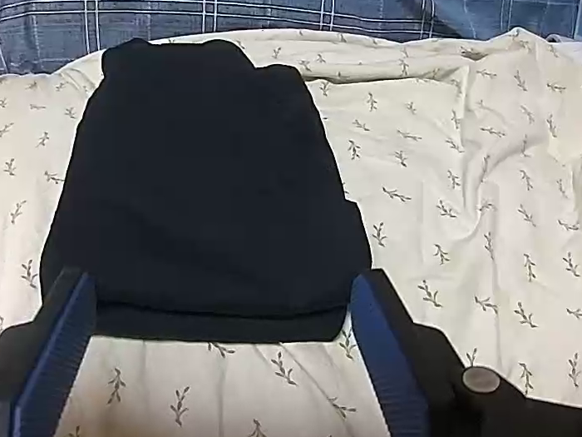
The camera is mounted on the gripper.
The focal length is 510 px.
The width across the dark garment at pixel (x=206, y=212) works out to 9 in.
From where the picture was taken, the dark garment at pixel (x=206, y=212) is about 15 in away.
